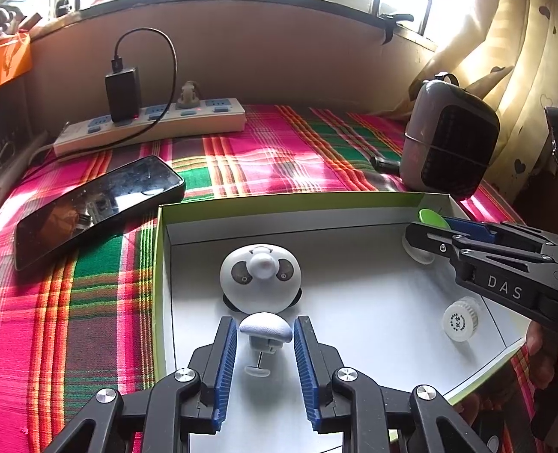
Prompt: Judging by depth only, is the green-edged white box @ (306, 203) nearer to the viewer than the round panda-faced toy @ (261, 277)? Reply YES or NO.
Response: NO

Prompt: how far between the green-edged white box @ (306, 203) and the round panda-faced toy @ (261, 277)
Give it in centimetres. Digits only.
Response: 6.3

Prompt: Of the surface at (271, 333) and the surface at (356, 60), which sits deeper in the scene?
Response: surface at (356, 60)

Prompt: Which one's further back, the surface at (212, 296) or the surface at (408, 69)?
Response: surface at (408, 69)

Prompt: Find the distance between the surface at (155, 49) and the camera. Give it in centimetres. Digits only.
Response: 33.3

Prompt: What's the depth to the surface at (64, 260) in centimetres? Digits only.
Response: 14.4

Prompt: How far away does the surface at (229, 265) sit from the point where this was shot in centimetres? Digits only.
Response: 14.0

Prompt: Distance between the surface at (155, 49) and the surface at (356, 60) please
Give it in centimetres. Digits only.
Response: 36.6

